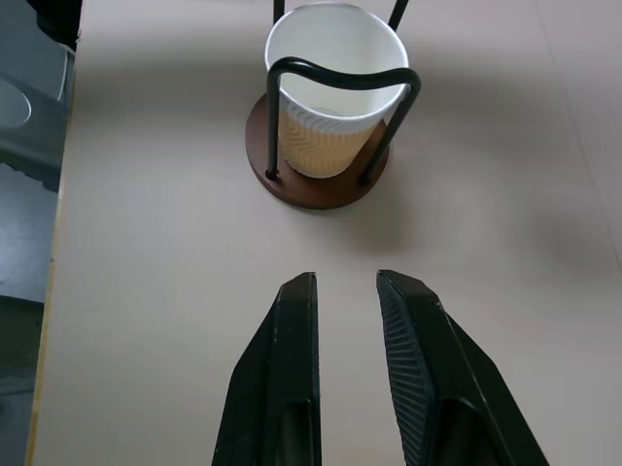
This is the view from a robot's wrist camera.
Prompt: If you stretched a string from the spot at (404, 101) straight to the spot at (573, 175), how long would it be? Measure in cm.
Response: Approximately 21.2 cm

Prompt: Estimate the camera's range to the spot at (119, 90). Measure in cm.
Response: Approximately 27.9 cm

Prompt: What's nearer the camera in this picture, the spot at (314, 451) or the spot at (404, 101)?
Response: The spot at (314, 451)

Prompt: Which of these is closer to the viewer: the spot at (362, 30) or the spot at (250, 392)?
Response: The spot at (250, 392)

